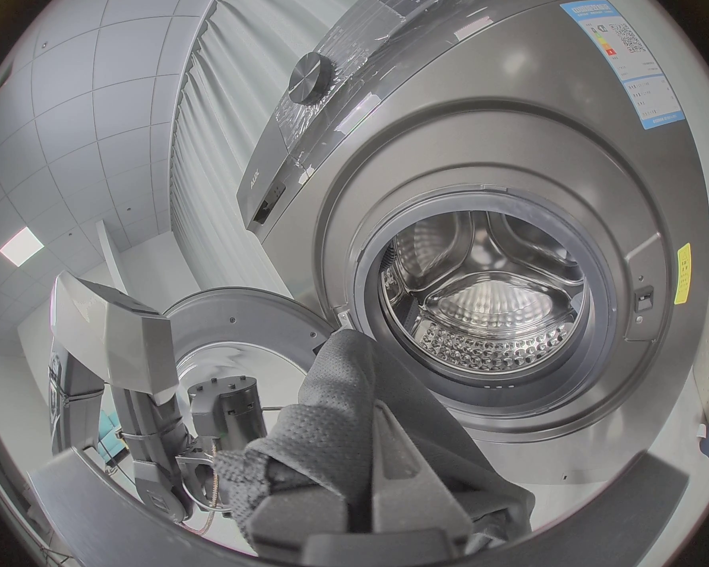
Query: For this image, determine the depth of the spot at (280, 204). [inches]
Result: 11.5 inches.
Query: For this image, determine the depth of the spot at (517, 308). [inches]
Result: 16.3 inches.
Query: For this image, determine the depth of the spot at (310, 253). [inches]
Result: 12.2 inches.
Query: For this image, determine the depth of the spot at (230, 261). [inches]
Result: 72.4 inches.
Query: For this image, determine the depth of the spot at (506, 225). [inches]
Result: 14.1 inches.
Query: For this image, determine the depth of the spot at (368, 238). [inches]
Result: 9.3 inches.
